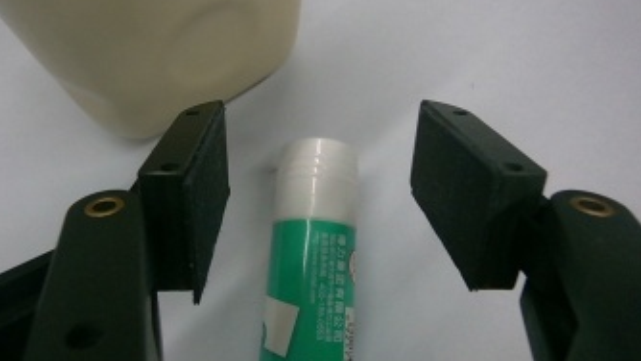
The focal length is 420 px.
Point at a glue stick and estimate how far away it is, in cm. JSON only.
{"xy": [308, 348], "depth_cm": 10.2}
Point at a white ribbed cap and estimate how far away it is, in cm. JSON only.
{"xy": [315, 189], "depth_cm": 12.1}
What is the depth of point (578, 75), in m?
0.167
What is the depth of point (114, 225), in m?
0.069
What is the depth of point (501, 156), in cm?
7.9
